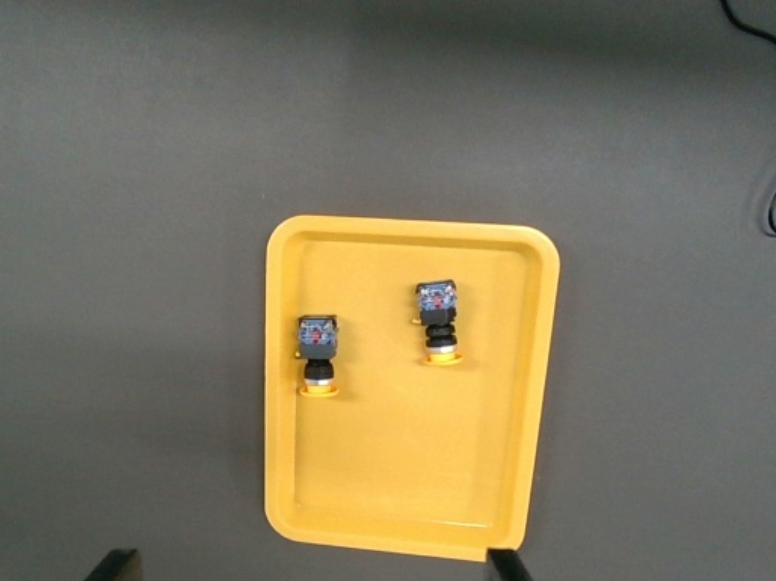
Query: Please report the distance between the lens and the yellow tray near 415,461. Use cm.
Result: 60.3
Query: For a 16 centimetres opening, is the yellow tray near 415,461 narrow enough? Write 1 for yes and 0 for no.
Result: 0
